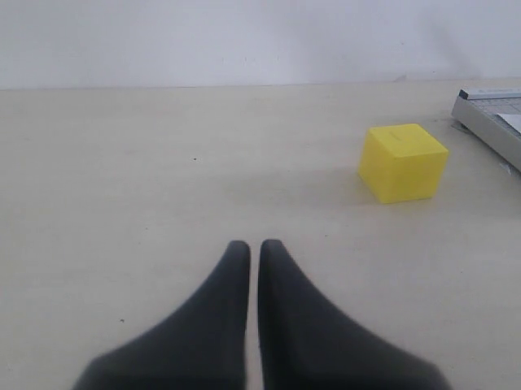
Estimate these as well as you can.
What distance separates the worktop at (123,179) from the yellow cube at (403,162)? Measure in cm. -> 29.7 centimeters
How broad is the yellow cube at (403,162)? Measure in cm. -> 9.2 centimeters
